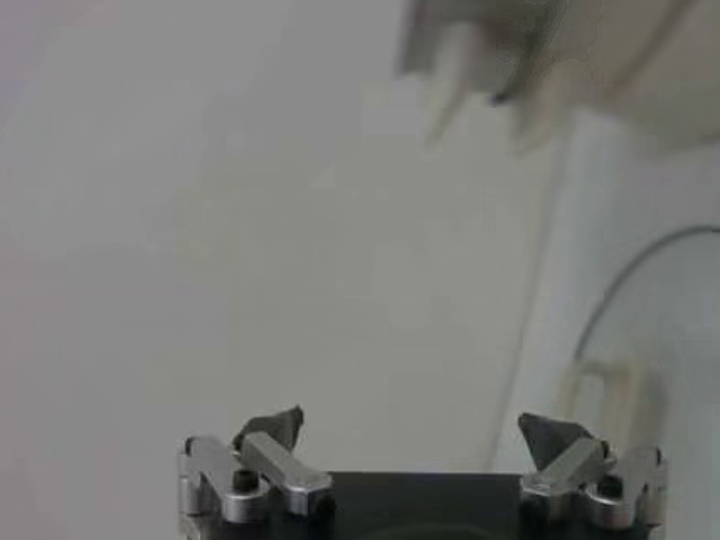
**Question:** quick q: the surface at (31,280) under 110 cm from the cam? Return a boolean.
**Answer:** true

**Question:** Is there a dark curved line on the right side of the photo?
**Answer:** Yes, a thin dark line curves through the right side.

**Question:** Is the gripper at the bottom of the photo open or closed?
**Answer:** The gripper is open.

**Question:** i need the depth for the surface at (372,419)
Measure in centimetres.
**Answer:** about 65.3 cm

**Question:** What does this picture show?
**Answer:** A robot gripper with two metal fingers faces a plain, pale grey surface, with some blurry objects at the upper right and a dark, curved, cable-like line on the right.

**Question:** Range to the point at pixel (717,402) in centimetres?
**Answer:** about 30.3 cm

